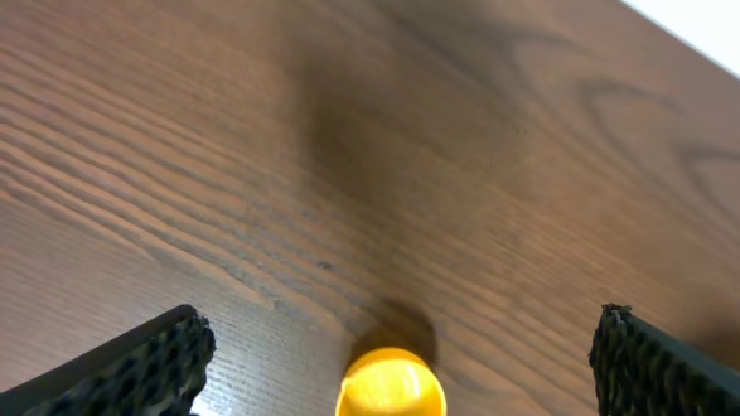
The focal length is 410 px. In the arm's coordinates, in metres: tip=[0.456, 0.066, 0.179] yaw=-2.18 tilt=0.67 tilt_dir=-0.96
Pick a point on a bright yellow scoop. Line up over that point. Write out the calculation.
Bright yellow scoop: at (391, 385)
Spot straight below the gripper: (329, 284)
Error right in the picture ≈ 0.042 m
Error up in the picture ≈ -0.063 m
Picture right, in the arm's axes = (cos(yaw), sin(yaw)) = (cos(-2.18), sin(-2.18)) = (-0.572, -0.820)
Picture up, in the arm's axes = (-sin(yaw), cos(yaw)) = (0.820, -0.572)
Move = error right * picture right + error up * picture up = 0.042 * (-0.572, -0.820) + (-0.063) * (0.820, -0.572) = (-0.076, 0.002) m
Target = tip + move = (0.456, 0.066) + (-0.076, 0.002) = (0.380, 0.068) m
Length of the move = sqrt((-0.076)^2 + 0.002^2) = 0.076 m
Lined up before moving (within 0.02 m)? 0.076 >= 0.02, so no
